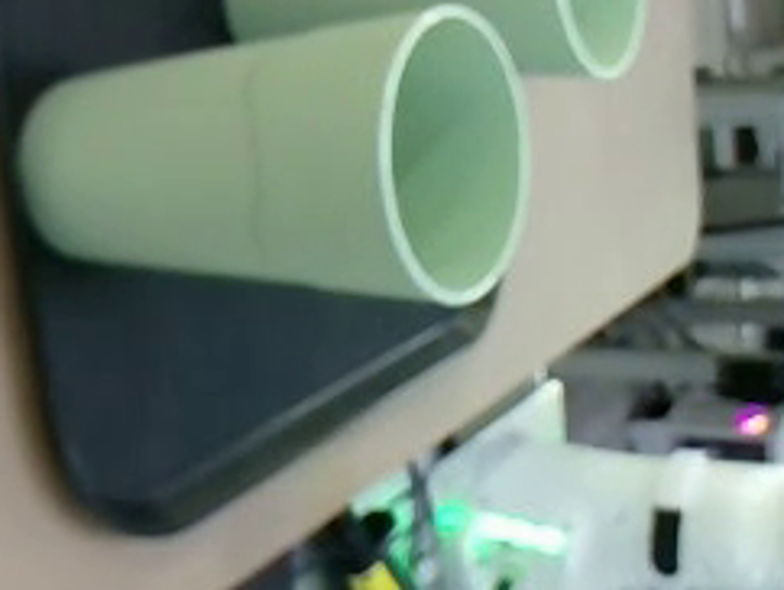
1. Would a 0.045 metres slot accommodate the tray cups widthwise? Answer in JSON.
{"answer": false}
2. Distance of the tray cups from the lens (m)? Answer in JSON.
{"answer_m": 0.320}
